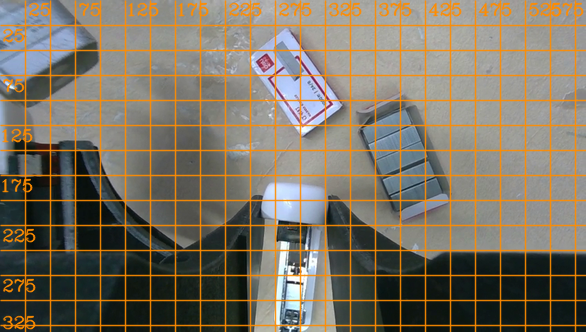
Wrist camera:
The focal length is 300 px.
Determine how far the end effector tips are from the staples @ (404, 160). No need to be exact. about 10 cm
